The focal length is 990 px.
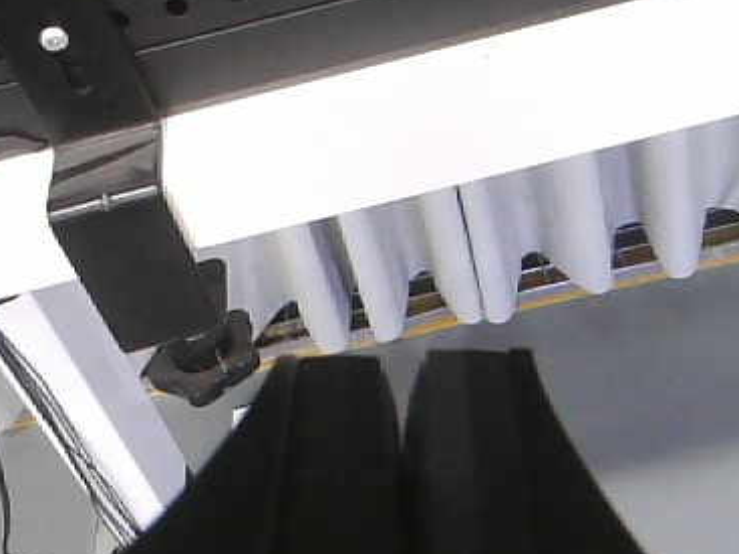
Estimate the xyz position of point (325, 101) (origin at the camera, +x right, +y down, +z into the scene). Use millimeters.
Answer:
(-13, -50, 282)

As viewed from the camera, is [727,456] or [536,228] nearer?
[727,456]

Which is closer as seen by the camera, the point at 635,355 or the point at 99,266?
the point at 99,266

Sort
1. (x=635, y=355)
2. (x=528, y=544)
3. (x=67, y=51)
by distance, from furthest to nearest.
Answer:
(x=635, y=355)
(x=67, y=51)
(x=528, y=544)

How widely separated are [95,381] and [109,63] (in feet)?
1.60

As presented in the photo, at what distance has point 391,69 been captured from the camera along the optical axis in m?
0.28

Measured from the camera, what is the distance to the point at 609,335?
51.16 inches

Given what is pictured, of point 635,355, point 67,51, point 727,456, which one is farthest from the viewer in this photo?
point 635,355

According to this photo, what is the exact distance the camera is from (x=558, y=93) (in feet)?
0.87

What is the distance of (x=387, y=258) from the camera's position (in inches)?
50.22

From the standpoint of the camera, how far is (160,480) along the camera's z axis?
2.667ft

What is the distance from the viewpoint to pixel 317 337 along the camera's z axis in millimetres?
1335

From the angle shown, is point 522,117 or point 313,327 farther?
point 313,327

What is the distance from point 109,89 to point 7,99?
30 mm

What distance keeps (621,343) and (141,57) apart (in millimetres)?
1095

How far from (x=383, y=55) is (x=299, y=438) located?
0.674ft

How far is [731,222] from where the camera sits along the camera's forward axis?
1346mm

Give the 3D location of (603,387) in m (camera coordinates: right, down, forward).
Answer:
(0.291, 0.137, 1.246)

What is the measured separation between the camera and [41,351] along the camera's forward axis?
0.68 meters

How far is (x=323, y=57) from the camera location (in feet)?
0.93

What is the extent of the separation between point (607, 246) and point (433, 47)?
3.405 feet

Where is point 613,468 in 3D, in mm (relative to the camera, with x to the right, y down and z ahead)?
(281, 219, 1166)
